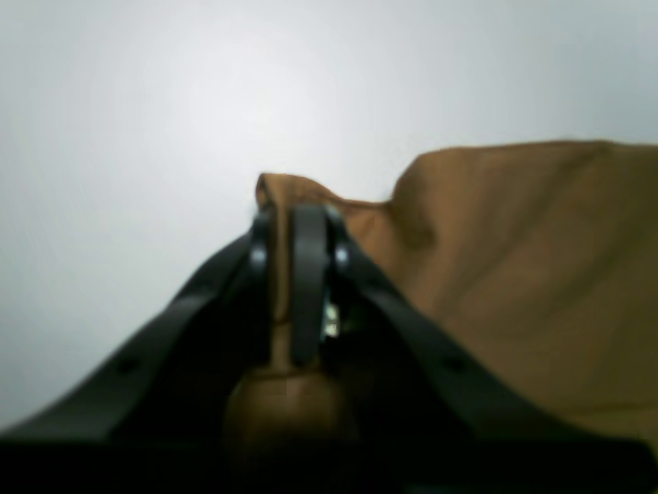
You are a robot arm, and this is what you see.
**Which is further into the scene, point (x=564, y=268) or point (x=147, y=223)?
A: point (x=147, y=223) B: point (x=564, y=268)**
B

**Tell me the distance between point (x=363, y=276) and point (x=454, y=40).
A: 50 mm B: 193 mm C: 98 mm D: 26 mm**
C

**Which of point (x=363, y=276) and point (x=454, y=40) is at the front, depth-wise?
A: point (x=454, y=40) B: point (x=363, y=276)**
B

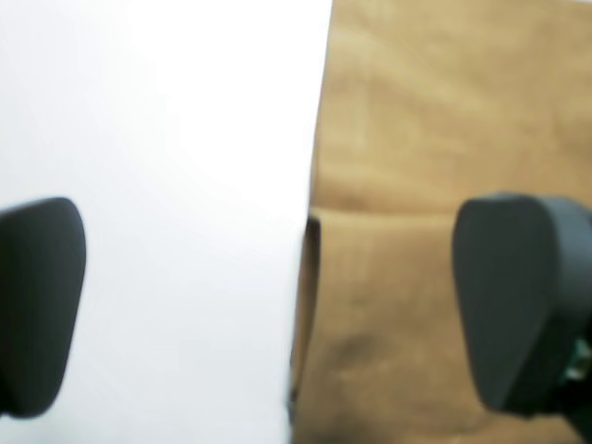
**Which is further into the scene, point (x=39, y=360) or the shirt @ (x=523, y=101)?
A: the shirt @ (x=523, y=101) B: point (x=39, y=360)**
A

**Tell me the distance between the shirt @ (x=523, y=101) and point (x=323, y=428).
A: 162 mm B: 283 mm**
A

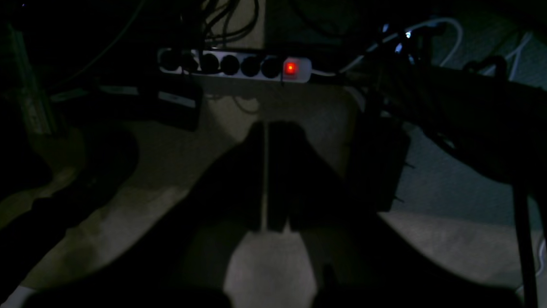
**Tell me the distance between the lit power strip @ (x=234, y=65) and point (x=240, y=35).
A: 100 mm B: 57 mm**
A

